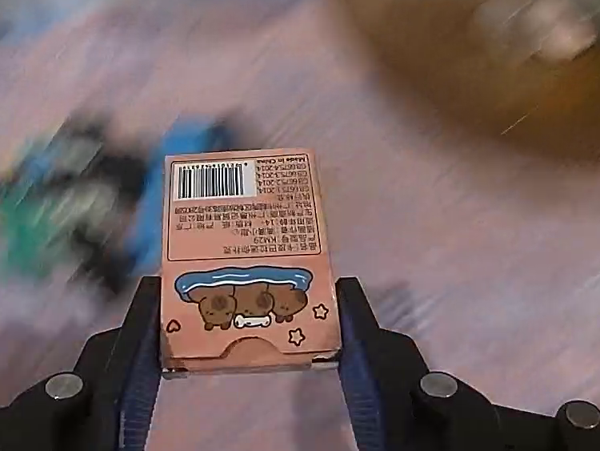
In the real world, how wide is the small pink card box @ x=242, y=229? Report lengths in millimetres. Roughly is fine. Format: JSON -> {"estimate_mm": 38}
How far off is the round brown basket tray @ x=534, y=45 from whoever took this picture? Report lengths in millimetres. Roughly is fine. Format: JSON -> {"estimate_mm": 291}
Ranking the small pink card box @ x=242, y=229 and the pink table cloth @ x=478, y=318 by distance from the camera, which comes out farther? Format: JSON -> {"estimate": "pink table cloth"}
